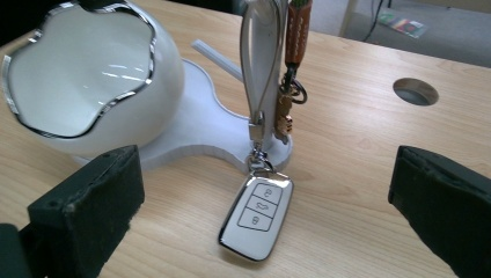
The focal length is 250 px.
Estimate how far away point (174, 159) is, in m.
0.24
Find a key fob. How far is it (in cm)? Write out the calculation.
Location: (253, 222)
Edges: (239, 254), (278, 172)
Apparent size = √((278 − 239)² + (254 − 172)²) = 91 px
Physical size ≈ 6.5 cm
Depth = focal length × physical size ÷ apparent size = 250 × 6.5 ÷ 91 = 17.9 cm
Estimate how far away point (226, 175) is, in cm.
22.9
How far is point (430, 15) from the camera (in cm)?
174.6
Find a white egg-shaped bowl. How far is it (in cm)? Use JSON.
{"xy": [93, 77], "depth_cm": 24.5}
